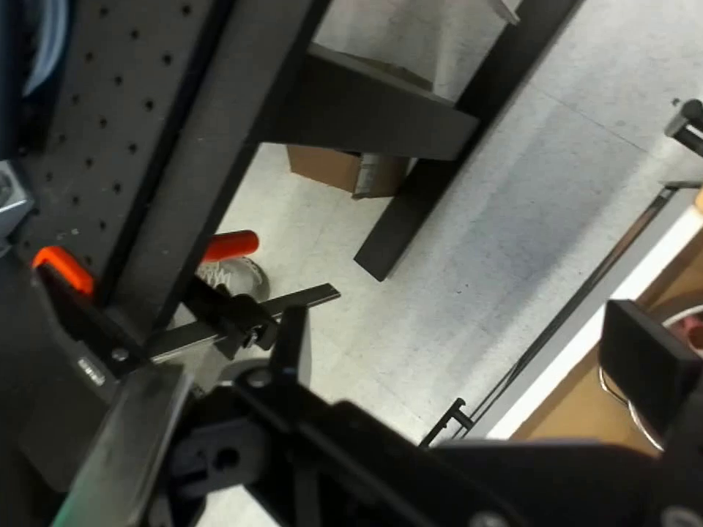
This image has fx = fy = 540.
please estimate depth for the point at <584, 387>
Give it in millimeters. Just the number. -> 427
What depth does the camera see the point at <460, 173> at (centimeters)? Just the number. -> 94.1
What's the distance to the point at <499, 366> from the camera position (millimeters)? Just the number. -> 951
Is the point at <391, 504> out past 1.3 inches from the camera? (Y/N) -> Y
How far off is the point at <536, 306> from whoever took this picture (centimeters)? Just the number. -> 90.9
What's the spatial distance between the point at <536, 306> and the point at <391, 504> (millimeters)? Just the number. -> 892
